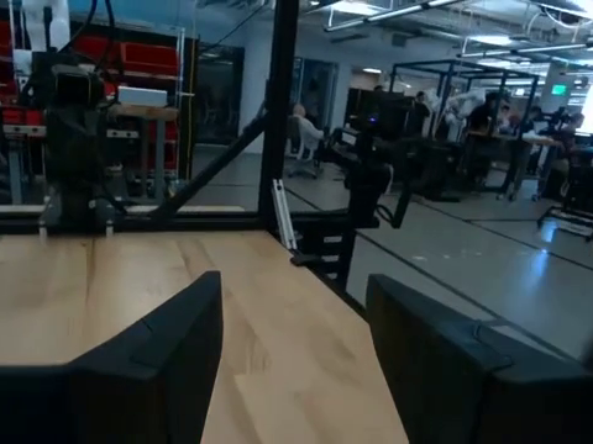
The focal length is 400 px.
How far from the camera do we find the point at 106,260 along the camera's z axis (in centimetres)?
58.8

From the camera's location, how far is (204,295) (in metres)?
0.09

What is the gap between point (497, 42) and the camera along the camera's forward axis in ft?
19.64

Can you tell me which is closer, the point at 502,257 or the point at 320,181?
the point at 502,257

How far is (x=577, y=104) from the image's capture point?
18.638ft

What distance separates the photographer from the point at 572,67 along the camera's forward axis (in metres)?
5.86

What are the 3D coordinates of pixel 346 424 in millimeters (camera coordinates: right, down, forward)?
(42, 174, 343)

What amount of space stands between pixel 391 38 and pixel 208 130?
9.718 feet

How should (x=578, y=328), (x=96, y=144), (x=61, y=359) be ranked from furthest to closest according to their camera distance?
(x=578, y=328) > (x=96, y=144) > (x=61, y=359)

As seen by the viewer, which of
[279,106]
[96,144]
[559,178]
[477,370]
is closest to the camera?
[477,370]

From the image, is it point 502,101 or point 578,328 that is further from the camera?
point 502,101

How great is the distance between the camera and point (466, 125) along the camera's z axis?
18.532ft

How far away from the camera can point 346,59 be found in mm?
5874

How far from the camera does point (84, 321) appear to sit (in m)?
0.43

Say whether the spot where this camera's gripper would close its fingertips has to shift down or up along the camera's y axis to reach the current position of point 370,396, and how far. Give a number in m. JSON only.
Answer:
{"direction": "down", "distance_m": 0.145}

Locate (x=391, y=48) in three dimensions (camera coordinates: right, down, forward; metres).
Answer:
(1.365, -2.534, 5.955)

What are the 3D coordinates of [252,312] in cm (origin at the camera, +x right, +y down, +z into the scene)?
(-5.6, 11.5, 50.1)

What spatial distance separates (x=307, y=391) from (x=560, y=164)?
19.656 feet

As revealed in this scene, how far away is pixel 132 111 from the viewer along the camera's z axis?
2429 millimetres

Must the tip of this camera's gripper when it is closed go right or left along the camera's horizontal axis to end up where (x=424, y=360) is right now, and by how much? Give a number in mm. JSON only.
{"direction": "right", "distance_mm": 23}

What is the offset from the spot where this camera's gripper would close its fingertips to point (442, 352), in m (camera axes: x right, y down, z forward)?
(0.024, 0.003, -0.037)

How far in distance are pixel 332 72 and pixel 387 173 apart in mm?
5336

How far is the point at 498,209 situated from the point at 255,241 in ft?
17.73

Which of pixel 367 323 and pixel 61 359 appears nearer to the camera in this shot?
pixel 61 359

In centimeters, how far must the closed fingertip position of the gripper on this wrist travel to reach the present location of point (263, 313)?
40.6

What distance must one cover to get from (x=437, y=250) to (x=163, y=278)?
342.6 centimetres

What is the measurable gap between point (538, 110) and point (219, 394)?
6.45 m
